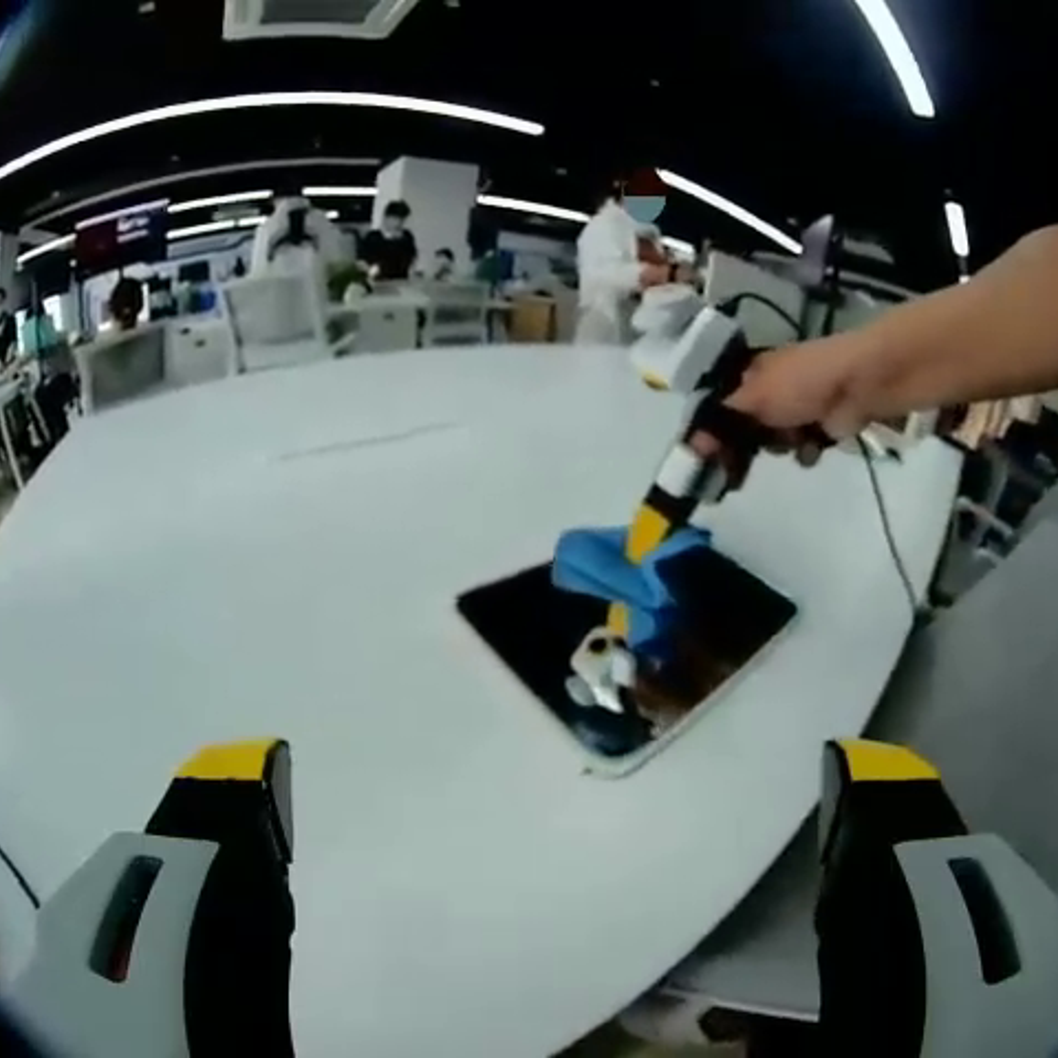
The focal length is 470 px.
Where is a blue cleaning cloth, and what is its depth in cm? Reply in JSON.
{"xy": [589, 563], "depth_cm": 34.7}
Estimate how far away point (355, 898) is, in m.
0.145
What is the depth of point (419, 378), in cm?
88.2
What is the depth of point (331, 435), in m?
0.585
